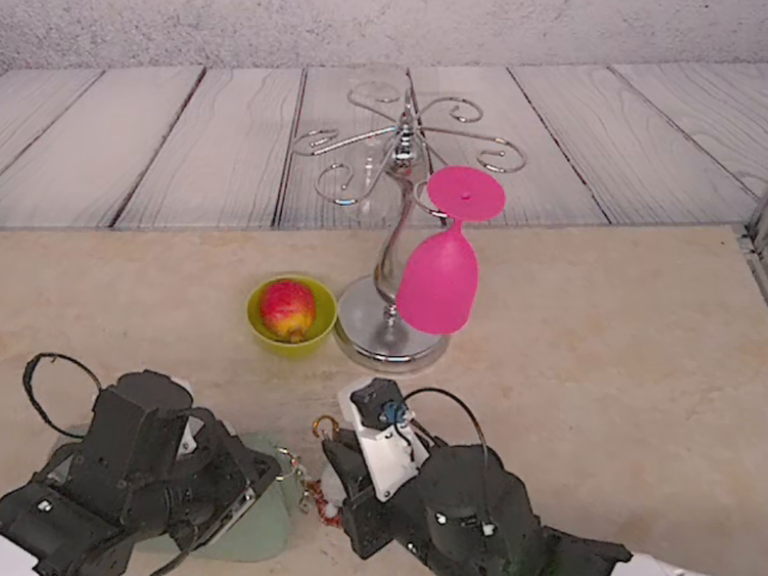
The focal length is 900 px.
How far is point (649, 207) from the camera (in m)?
1.251
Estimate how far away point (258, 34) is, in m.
1.044
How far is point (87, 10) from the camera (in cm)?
102.4
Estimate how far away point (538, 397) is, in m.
1.066
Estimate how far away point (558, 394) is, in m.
1.070
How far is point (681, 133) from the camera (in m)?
1.153
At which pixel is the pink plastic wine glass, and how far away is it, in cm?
(440, 275), 91.1 cm
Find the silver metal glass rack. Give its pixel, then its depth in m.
(403, 130), 0.906 m
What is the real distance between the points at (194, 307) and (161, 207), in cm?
17.3
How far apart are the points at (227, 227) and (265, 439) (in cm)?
51.2
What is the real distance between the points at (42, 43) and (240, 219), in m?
0.356
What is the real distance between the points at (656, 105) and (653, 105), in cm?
0.4
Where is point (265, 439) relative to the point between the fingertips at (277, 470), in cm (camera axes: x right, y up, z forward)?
-1.1, 2.7, 0.5
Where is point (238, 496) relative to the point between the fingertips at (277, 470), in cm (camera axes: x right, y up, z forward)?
-2.9, -0.1, -10.3
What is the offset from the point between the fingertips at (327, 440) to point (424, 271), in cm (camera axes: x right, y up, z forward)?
10.5, 15.2, 12.9
